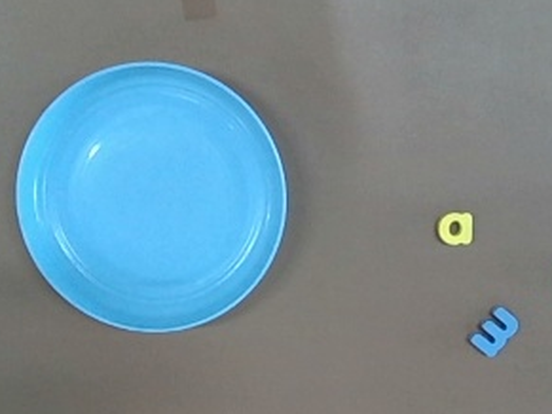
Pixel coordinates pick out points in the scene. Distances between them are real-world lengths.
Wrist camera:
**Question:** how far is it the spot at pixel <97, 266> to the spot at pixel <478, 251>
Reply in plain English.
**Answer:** Straight-line distance, the spot at pixel <97, 266> to the spot at pixel <478, 251>: 29.5 centimetres.

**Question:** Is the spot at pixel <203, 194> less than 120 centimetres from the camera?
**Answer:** yes

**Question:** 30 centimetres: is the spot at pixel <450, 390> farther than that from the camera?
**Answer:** yes

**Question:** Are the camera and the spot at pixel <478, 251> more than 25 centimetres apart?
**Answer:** yes

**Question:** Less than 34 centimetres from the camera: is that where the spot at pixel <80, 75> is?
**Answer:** no

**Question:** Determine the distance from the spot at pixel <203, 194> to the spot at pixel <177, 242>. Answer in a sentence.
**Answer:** Measured point to point, the spot at pixel <203, 194> and the spot at pixel <177, 242> are 4.2 centimetres apart.

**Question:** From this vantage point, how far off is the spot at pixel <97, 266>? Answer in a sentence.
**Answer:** The spot at pixel <97, 266> appears at a camera distance of 56.2 centimetres.

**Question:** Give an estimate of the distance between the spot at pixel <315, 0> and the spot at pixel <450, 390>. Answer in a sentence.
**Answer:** Between the spot at pixel <315, 0> and the spot at pixel <450, 390>, the distance is 31.9 centimetres.

